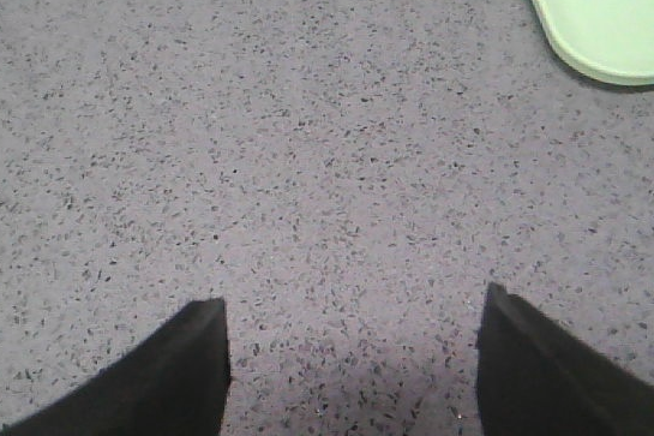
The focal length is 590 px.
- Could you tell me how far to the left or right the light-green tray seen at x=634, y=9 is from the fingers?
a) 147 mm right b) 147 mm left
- a)
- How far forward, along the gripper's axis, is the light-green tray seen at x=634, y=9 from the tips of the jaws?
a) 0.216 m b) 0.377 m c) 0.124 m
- a)
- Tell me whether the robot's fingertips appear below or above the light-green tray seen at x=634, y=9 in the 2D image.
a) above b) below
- b)
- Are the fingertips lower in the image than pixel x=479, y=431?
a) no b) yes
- a)
